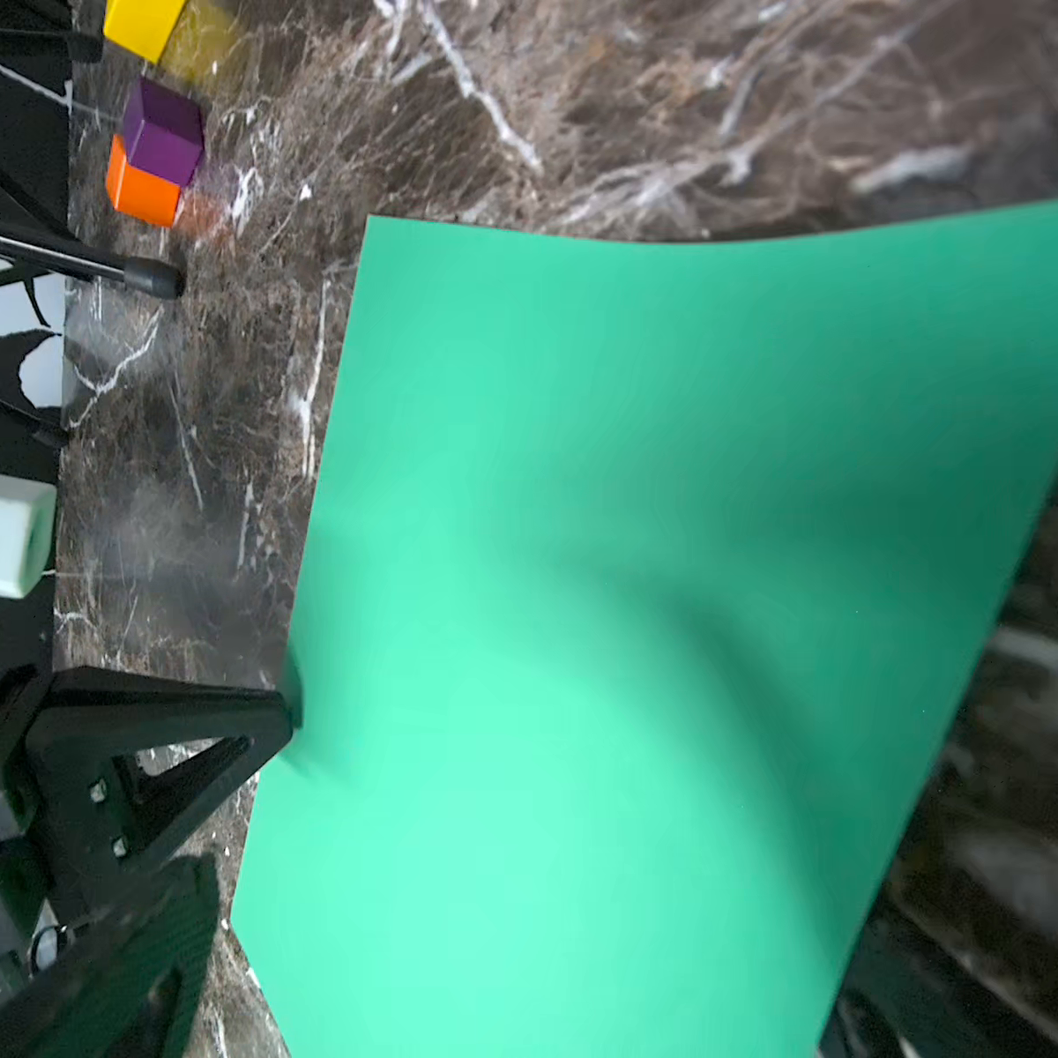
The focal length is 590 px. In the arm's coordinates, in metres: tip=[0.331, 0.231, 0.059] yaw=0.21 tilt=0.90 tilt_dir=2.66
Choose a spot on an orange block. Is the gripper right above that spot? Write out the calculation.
Orange block: at (143, 196)
Spot straight below the gripper: (646, 805)
Error right in the picture ≈ -0.286 m
Error up in the picture ≈ 0.239 m
Picture right, in the arm's axes = (cos(yaw), sin(yaw)) = (cos(0.21), sin(0.21)) = (0.978, 0.208)
Picture up, in the arm's axes = (-sin(yaw), cos(yaw)) = (-0.208, 0.978)
Move = error right * picture right + error up * picture up = -0.286 * (0.978, 0.208) + 0.239 * (-0.208, 0.978) = (-0.329, 0.174) m
New position = tip + move = (0.331, 0.231) + (-0.329, 0.174) = (0.002, 0.405) m
Length of the move = sqrt((-0.329)^2 + 0.174^2) = 0.372 m
Lined up (within 0.02 m)? 0.372 >= 0.02, so no
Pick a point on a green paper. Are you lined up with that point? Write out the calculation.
Green paper: at (683, 487)
Spot straight below the gripper: (646, 805)
Error right in the picture ≈ 0.009 m
Error up in the picture ≈ 0.063 m
Picture right, in the arm's axes = (cos(yaw), sin(yaw)) = (cos(0.21), sin(0.21)) = (0.978, 0.208)
Picture up, in the arm's axes = (-sin(yaw), cos(yaw)) = (-0.208, 0.978)
Move = error right * picture right + error up * picture up = 0.009 * (0.978, 0.208) + 0.063 * (-0.208, 0.978) = (-0.004, 0.063) m
New position = tip + move = (0.331, 0.231) + (-0.004, 0.063) = (0.327, 0.294) m
Length of the move = sqrt((-0.004)^2 + 0.063^2) = 0.063 m
Lined up (within 0.02 m)? 0.063 >= 0.02, so no
